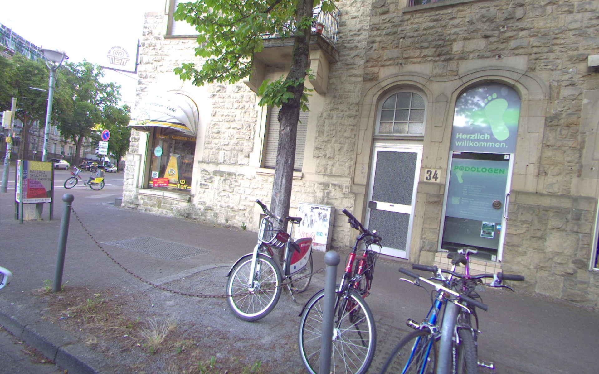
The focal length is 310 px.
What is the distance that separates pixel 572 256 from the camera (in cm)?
511

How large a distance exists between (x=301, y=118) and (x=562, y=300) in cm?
512

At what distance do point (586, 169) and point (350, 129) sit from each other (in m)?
4.24

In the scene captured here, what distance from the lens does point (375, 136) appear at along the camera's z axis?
6916mm

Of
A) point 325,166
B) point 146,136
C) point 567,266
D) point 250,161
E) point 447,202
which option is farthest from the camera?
point 146,136

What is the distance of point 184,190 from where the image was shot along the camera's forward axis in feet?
30.2

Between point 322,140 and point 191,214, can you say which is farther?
point 191,214

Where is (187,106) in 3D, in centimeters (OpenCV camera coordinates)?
(-313, -238, 849)

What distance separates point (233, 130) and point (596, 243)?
7.86 meters

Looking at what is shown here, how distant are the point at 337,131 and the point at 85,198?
1027 cm

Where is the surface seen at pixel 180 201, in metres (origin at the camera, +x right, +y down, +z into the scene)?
(-3.46, 0.16, 8.85)

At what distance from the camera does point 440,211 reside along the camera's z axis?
609 centimetres

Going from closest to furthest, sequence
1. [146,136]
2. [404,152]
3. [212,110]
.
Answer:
[404,152], [212,110], [146,136]

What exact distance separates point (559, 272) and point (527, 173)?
1.70m

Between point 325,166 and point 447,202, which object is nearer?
point 447,202

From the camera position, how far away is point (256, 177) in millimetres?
8050

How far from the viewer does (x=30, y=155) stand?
4491 centimetres

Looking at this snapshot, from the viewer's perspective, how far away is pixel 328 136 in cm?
728

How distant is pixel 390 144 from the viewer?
6.86 meters

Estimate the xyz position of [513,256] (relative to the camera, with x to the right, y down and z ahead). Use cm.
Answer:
(381, 106, 551)

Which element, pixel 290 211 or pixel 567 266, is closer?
pixel 290 211

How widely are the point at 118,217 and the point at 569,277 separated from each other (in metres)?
9.77

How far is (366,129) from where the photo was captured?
6932 mm
